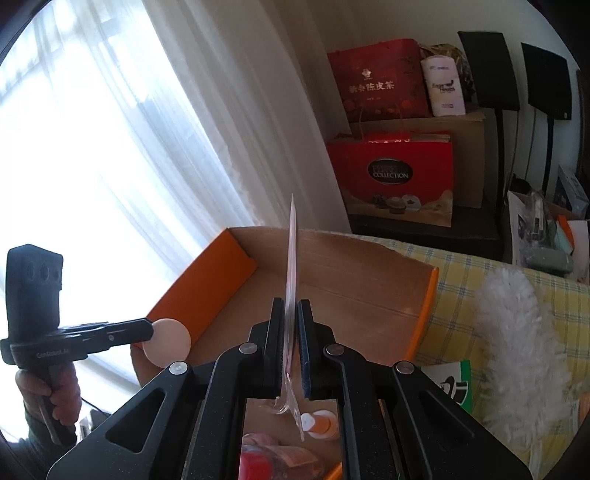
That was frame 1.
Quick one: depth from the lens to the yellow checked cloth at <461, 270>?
22.4cm
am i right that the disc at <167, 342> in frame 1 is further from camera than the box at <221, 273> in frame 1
No
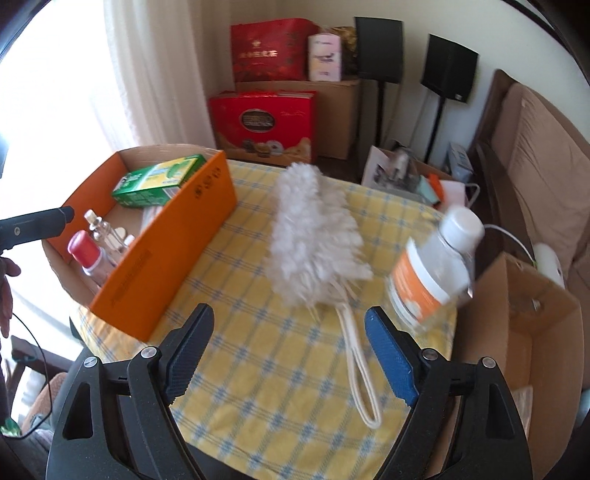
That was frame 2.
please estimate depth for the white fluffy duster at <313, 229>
21.3cm
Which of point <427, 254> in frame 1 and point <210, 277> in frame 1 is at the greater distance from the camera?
Point <210, 277> in frame 1
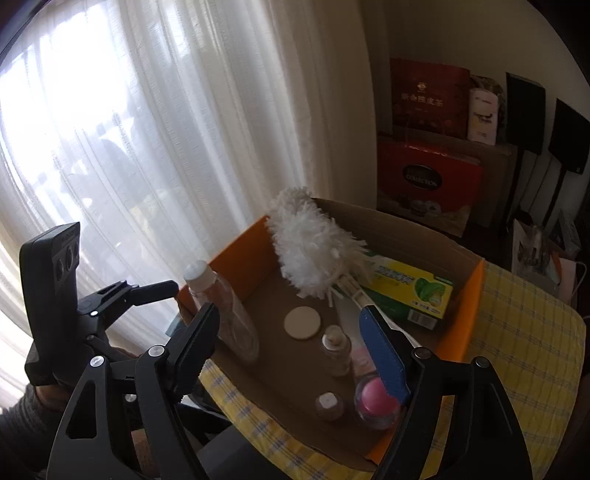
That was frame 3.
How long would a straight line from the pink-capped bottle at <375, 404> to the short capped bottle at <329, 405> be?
5.7cm
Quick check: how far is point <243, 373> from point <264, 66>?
42.2cm
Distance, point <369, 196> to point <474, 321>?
46.2cm
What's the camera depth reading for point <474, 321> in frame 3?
14.2cm
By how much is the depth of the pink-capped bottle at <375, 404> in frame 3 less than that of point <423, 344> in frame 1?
8.6cm
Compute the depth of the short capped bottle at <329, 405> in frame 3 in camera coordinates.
14.6cm
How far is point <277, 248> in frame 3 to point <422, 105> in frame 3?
54.8cm
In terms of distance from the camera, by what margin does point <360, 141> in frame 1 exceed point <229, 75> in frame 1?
18.3cm
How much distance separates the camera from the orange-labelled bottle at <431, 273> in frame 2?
14.5cm
